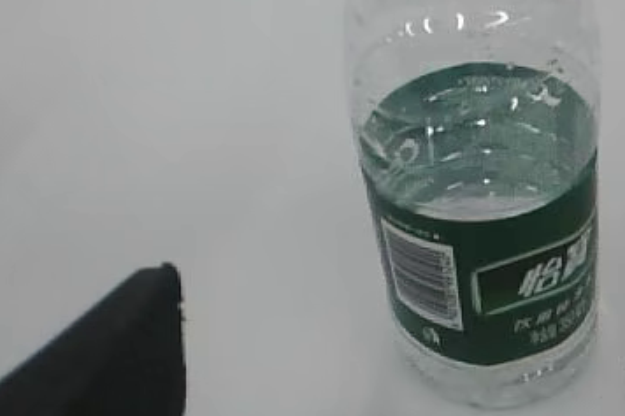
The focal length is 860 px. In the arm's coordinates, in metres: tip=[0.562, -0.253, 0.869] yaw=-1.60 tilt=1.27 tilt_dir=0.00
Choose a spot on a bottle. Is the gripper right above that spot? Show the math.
Bottle: pixel (473, 85)
Going straight down, the gripper lands: below the image
Offset right in the image: about 0.015 m
Offset up in the image: about 0.064 m
Image right, in the arm's axes = (cos(yaw), sin(yaw)) = (cos(-1.60), sin(-1.60)) = (-0.029, -1.000)
Image up, in the arm's axes = (-sin(yaw), cos(yaw)) = (1.000, -0.029)
Move = offset right * image right + offset up * image up = 0.015 * (-0.029, -1.000) + 0.064 * (1.000, -0.029) = (0.064, -0.017) m
Goal = tip + move = (0.562, -0.253) + (0.064, -0.017) = (0.626, -0.270) m
Length of the move = sqrt(0.064^2 + (-0.017)^2) = 0.066 m
Lined up (within 0.02 m)? 0.066 >= 0.02, so no
